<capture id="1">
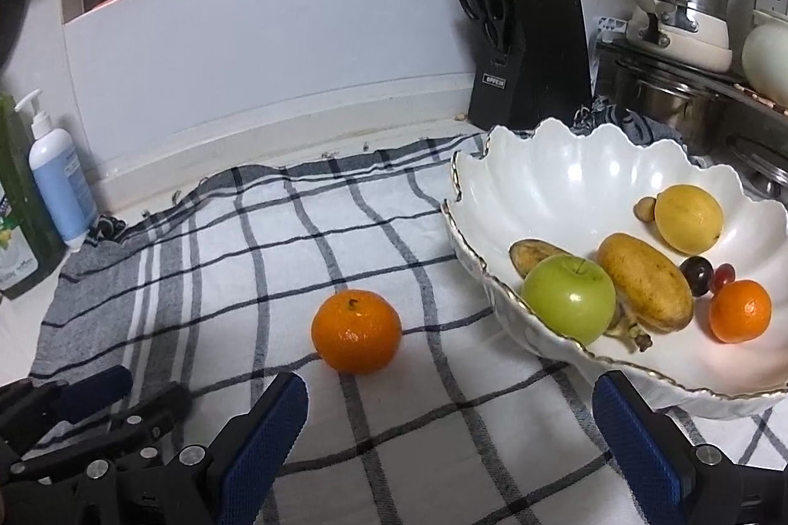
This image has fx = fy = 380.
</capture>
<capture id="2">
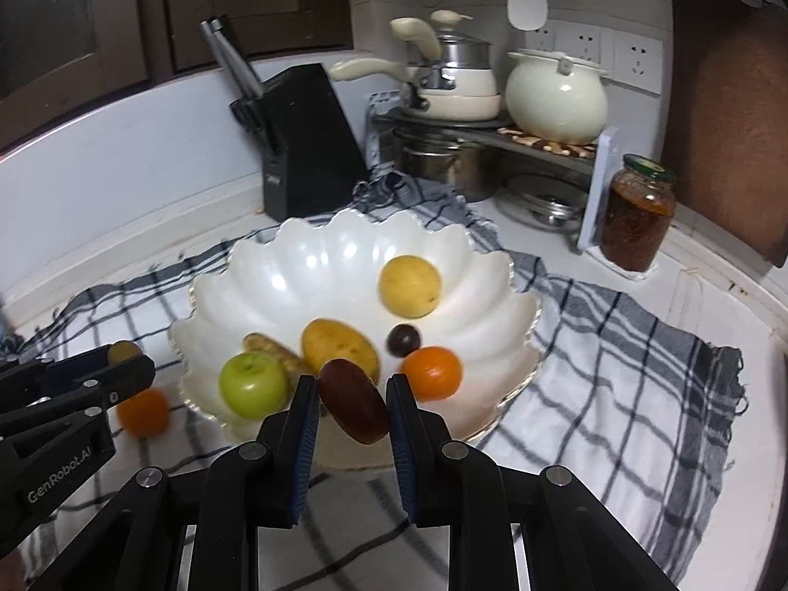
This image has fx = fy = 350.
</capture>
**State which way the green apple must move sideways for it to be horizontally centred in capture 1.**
left

